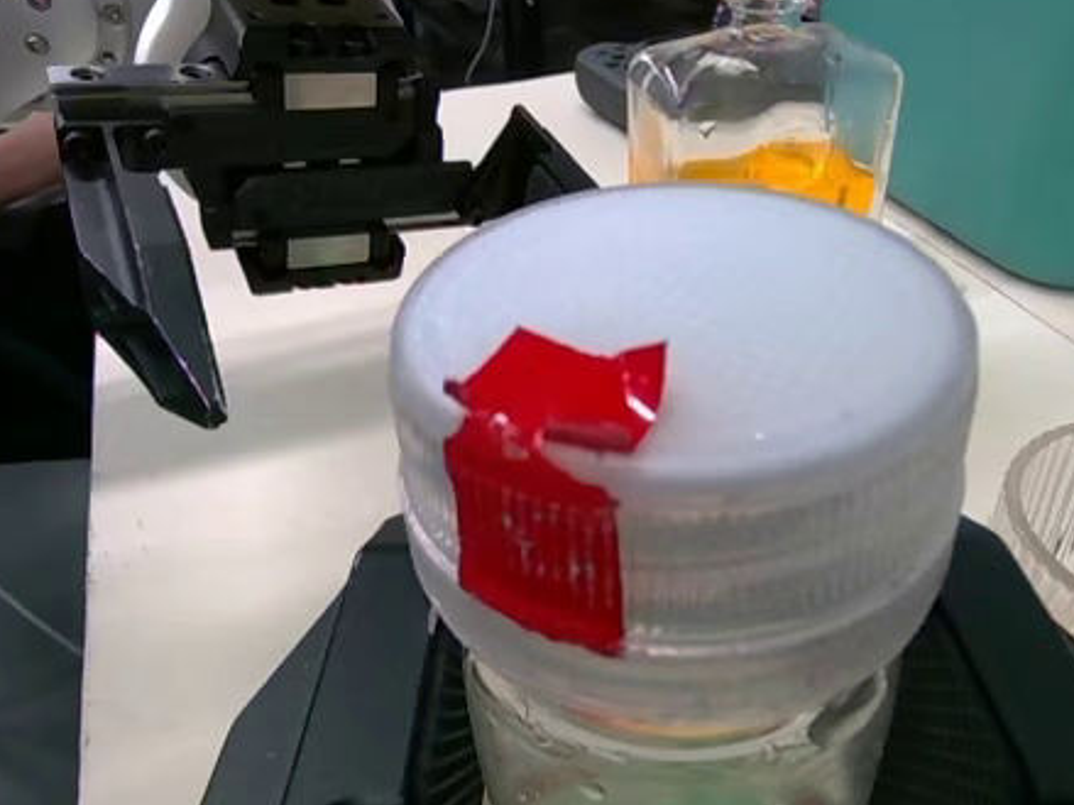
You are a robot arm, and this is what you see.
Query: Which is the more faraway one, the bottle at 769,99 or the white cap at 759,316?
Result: bottle
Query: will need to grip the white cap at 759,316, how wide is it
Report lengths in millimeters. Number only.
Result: 34
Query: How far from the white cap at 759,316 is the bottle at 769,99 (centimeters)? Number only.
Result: 31.2
